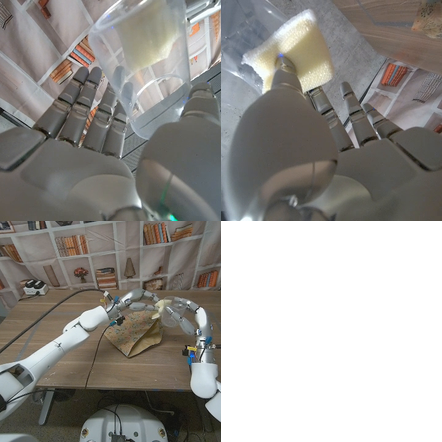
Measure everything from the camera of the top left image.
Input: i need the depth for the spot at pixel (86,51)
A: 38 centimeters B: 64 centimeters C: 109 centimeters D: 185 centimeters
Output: B: 64 centimeters
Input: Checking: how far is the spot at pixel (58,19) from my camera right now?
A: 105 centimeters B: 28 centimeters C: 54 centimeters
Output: C: 54 centimeters
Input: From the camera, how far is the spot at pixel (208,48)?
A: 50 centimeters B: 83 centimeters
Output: B: 83 centimeters
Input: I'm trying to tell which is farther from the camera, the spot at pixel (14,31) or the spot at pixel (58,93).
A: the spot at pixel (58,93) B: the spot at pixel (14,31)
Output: A: the spot at pixel (58,93)
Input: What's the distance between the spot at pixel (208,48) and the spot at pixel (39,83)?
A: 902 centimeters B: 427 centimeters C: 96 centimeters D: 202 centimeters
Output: C: 96 centimeters
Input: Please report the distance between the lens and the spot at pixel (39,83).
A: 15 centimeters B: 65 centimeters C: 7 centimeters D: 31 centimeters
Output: B: 65 centimeters
